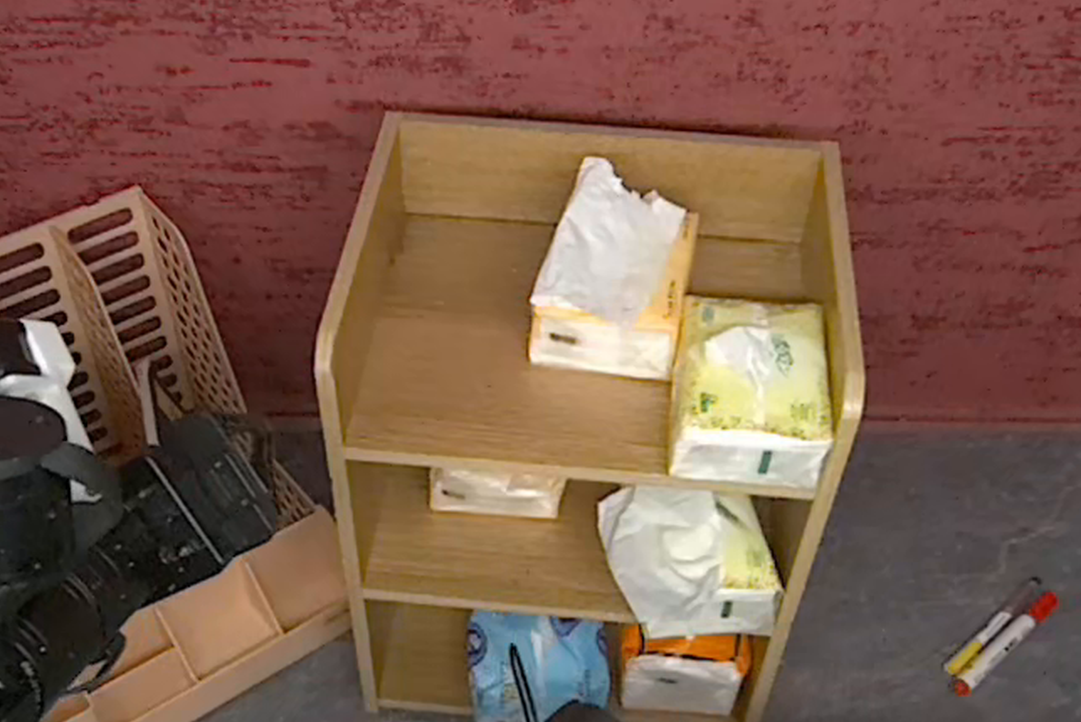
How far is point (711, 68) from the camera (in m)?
0.965
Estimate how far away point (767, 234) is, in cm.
91.0
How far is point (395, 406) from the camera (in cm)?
79.8
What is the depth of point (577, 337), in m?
0.797
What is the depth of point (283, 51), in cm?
95.7
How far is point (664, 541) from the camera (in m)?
0.841
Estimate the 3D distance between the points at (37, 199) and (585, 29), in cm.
49.8
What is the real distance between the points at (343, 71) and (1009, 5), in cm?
51.6
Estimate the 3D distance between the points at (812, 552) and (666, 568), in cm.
9.8
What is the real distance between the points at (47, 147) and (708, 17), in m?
0.554
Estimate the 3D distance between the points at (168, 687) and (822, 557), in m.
0.521
